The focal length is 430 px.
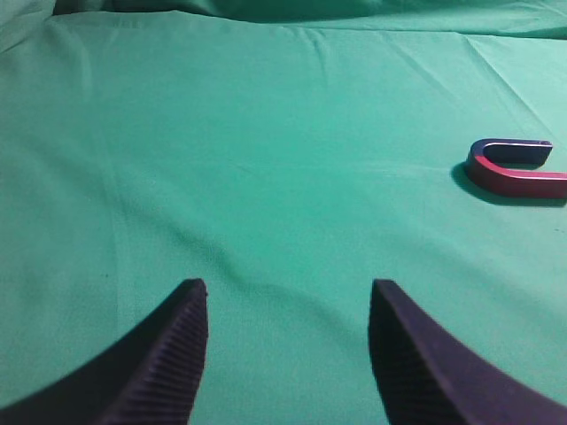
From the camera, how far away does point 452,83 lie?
1.561ft

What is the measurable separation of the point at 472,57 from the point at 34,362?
0.53m

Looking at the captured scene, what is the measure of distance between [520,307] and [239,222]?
0.18m

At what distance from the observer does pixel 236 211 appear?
30.1 cm

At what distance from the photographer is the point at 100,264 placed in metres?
0.26

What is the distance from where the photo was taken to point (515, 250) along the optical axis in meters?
0.29

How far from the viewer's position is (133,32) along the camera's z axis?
0.53 meters

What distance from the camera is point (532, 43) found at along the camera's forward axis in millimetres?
577

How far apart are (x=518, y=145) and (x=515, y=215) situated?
0.235 ft

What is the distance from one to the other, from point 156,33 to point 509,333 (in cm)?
48.5

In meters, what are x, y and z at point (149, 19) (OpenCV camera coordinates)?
(-0.172, -0.230, 0.564)

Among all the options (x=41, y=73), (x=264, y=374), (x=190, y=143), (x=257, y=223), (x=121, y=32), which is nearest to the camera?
(x=264, y=374)

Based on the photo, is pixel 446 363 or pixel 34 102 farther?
pixel 34 102

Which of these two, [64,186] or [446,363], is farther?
[64,186]

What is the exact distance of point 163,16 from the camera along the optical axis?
575 millimetres

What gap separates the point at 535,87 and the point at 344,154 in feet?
0.88

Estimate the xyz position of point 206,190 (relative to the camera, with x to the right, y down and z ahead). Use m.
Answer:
(-0.056, -0.005, 0.316)

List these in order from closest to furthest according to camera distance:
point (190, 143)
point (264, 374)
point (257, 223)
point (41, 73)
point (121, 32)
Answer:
point (264, 374) → point (257, 223) → point (190, 143) → point (41, 73) → point (121, 32)

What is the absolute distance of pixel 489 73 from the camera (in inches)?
19.60

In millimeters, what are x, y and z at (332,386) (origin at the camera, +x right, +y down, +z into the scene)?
(24, 92, 214)

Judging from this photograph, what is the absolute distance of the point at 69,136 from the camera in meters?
0.35

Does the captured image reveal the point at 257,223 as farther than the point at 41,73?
No

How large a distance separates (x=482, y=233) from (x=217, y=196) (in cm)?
18.7
